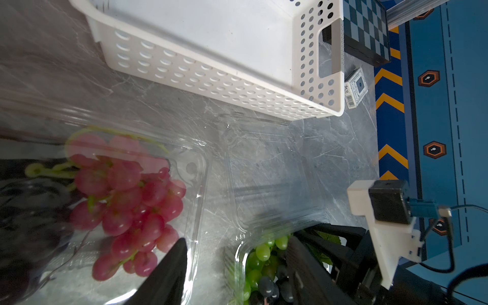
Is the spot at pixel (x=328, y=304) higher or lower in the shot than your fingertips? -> lower
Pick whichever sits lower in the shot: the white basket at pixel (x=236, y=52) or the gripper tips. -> the gripper tips
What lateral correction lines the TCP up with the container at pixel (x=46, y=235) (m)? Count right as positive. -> -0.10
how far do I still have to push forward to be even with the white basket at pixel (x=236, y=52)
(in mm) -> 216
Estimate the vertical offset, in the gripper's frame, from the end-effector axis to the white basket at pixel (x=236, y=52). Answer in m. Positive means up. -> 0.09
